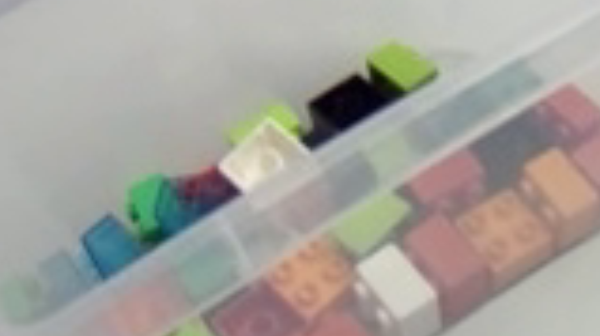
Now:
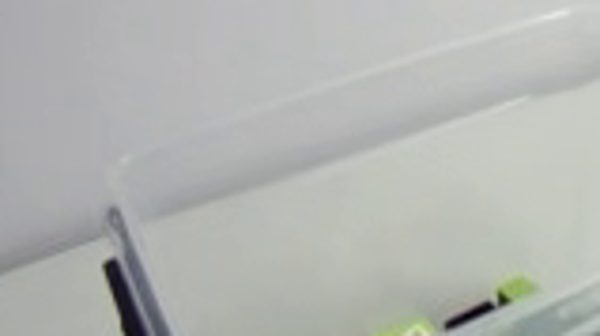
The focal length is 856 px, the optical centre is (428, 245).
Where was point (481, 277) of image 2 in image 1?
[347, 44]
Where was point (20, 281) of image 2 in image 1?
out of view
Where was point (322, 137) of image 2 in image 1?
out of view
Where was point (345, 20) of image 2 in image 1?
out of view
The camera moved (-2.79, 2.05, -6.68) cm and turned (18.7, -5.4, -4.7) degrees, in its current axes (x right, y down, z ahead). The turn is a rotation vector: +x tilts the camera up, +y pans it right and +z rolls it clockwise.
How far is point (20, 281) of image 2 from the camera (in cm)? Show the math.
In image 1: out of view, so can't triangulate
Depth ~ 59.2 cm
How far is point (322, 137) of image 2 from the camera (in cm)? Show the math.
In image 1: out of view, so can't triangulate
Depth ~ 40.7 cm
